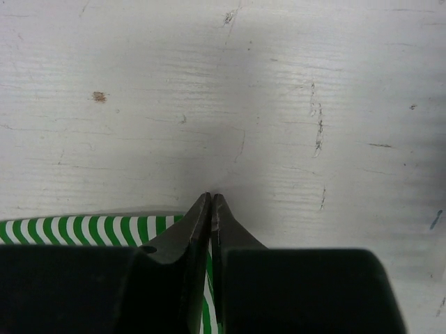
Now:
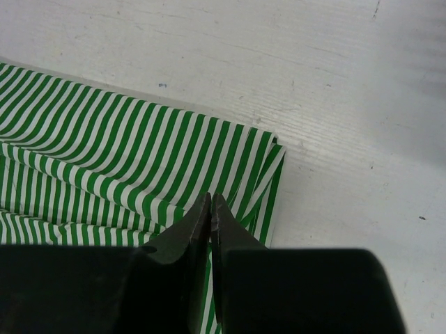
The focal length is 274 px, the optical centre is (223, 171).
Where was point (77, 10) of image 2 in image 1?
out of view
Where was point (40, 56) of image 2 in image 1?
out of view
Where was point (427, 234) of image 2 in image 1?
out of view
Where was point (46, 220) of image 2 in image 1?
out of view
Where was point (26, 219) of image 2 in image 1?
out of view
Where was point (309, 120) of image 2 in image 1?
hidden
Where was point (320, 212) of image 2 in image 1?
out of view
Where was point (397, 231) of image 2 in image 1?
out of view
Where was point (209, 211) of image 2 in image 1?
on the gripper
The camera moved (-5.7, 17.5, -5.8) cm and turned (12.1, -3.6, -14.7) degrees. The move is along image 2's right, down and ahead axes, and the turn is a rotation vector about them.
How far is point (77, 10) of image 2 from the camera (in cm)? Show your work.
In image 1: out of view, so can't triangulate
Depth by eye ≈ 23.0 cm
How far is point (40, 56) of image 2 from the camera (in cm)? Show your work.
In image 1: out of view, so can't triangulate
Depth by eye ≈ 23.9 cm
